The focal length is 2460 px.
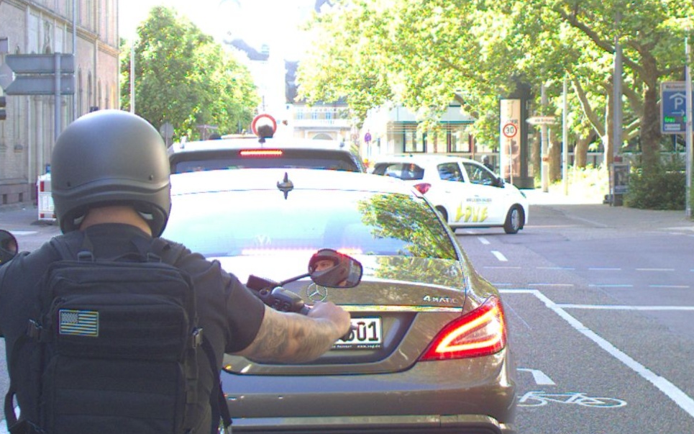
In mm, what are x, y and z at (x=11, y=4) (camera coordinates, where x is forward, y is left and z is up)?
(63578, 8667, 5438)

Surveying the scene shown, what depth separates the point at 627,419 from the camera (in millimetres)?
14165

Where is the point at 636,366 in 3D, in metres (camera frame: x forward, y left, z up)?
(17.76, -2.09, -1.07)

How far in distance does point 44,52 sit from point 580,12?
56.5 ft

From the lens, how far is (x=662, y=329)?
2195cm

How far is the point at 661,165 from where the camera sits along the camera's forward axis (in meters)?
72.2

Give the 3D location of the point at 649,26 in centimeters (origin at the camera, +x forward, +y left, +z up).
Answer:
(6897, -846, 531)

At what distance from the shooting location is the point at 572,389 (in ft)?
52.4

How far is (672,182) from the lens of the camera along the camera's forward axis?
71415 millimetres

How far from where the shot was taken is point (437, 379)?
974 cm

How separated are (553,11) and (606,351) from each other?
176ft

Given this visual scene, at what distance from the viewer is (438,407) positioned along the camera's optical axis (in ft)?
31.6

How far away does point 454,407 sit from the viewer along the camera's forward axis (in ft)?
31.7

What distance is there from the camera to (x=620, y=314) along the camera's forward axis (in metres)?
23.7

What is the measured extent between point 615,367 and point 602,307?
712 cm
